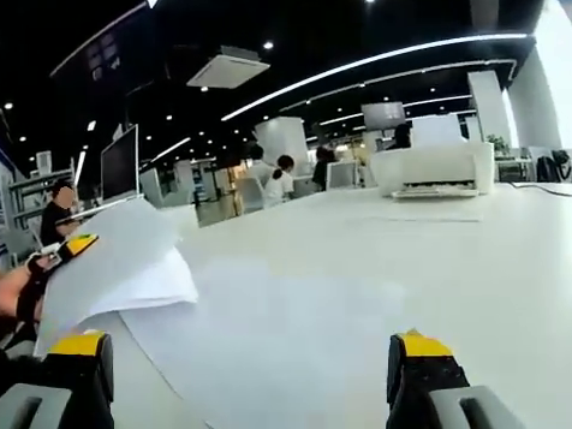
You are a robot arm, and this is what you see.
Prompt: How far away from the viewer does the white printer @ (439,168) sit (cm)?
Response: 65.5 centimetres

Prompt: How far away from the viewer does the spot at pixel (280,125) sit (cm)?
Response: 536.2 centimetres

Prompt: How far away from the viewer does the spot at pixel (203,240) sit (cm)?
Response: 56.2 centimetres

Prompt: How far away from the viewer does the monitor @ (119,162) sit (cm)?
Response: 74.9 centimetres

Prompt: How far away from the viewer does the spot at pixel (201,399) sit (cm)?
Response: 11.5 centimetres

